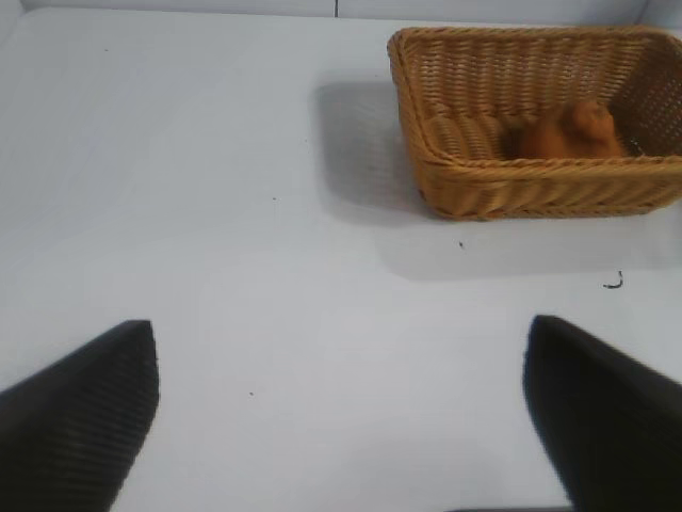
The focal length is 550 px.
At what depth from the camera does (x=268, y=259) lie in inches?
17.76

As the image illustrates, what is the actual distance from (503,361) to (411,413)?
82 mm

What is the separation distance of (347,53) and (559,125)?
0.268m

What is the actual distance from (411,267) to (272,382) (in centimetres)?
14.7

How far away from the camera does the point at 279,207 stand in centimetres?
48.7

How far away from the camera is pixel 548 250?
1.542ft

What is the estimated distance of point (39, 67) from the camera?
59.7cm

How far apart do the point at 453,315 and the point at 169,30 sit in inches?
18.81

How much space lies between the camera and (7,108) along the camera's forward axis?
554 millimetres

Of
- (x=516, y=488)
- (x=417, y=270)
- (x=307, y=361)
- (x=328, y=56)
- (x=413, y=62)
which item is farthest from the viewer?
(x=328, y=56)

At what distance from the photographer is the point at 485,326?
0.421m

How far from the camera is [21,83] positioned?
580 millimetres

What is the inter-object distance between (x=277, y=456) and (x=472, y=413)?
0.134 m

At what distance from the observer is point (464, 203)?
449 millimetres

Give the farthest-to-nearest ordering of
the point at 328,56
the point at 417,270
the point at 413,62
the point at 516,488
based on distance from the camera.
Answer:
the point at 328,56 → the point at 413,62 → the point at 417,270 → the point at 516,488

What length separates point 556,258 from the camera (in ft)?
1.526

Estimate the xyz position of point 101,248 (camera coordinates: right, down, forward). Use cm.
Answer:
(-20.1, 0.5, 45.2)

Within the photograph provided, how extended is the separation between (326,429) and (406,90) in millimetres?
273

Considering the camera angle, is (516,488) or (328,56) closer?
(516,488)

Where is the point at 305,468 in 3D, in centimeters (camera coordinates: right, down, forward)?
(-2.7, 14.4, 35.1)

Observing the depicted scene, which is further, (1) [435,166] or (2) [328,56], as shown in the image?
(2) [328,56]

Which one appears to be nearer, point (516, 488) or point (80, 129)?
point (516, 488)

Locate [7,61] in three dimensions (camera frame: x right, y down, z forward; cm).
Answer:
(-36.9, -19.6, 60.4)
